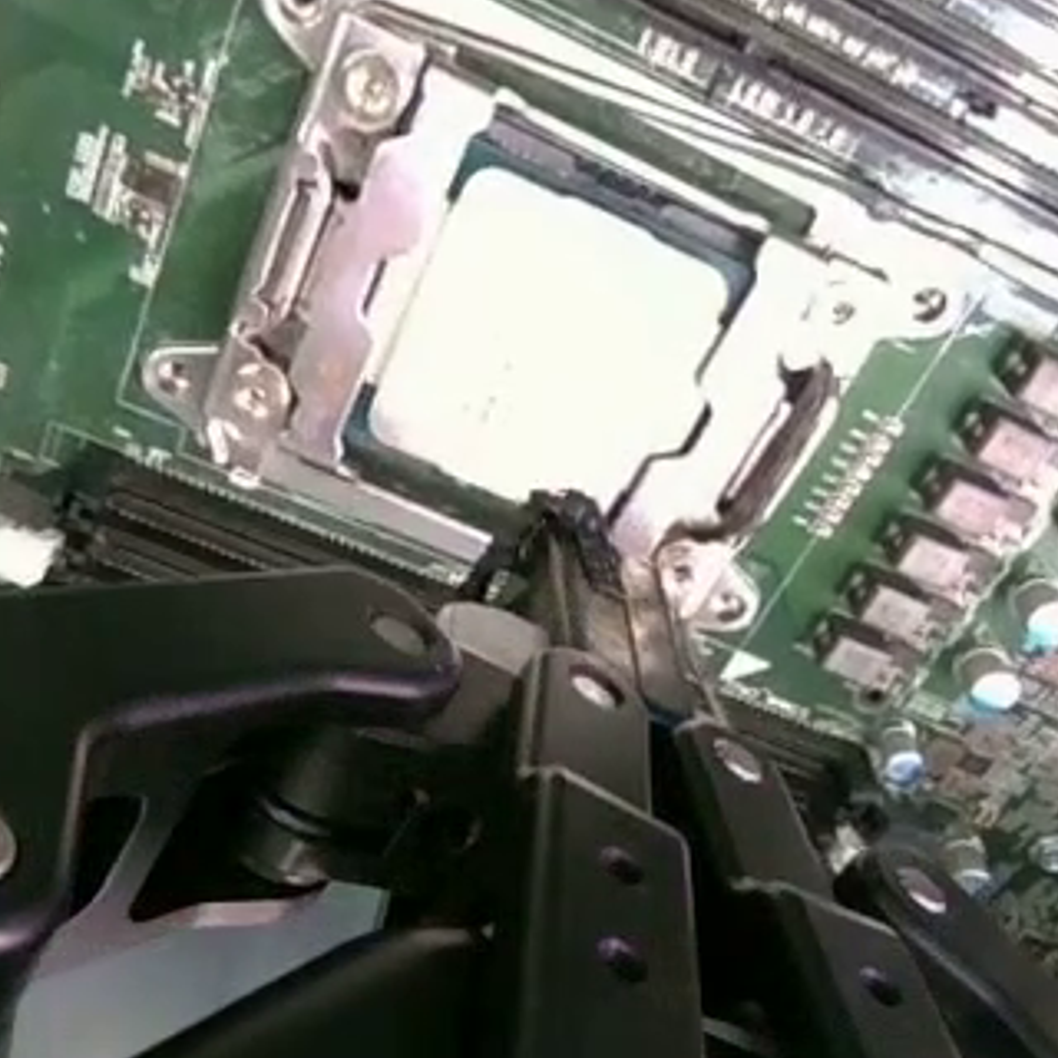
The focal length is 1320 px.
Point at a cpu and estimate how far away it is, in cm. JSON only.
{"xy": [543, 345], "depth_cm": 18.2}
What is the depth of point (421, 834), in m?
0.116
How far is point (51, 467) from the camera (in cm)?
20.5
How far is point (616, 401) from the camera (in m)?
0.187
